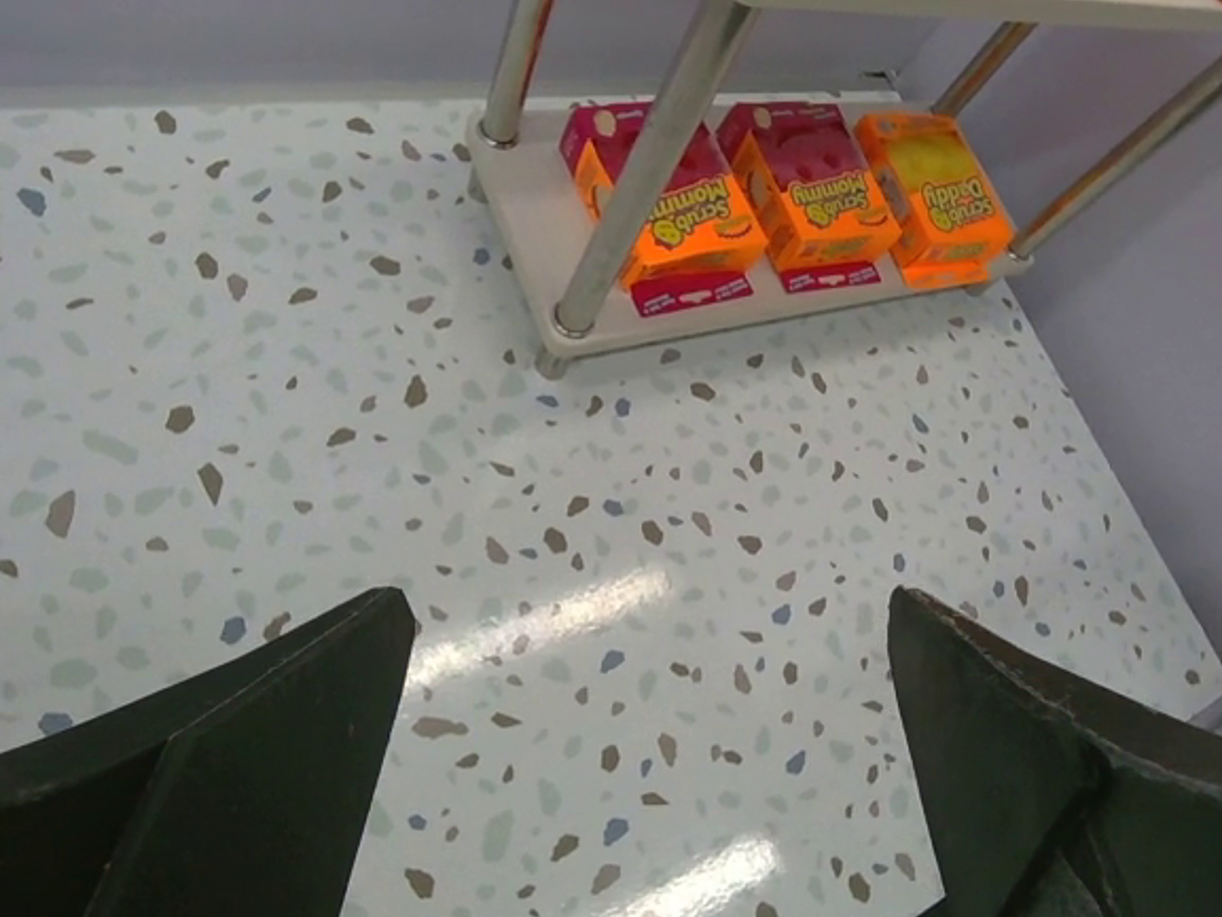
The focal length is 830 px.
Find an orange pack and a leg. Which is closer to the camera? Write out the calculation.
Orange pack: pixel (793, 151), depth ≈ 64.8 cm
Leg: pixel (716, 32), depth ≈ 34.9 cm
Compare the depths: 34.9 < 64.8
Closer to the camera: leg
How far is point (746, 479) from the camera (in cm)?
63.9
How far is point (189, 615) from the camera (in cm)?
45.7
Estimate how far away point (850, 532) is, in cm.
65.8
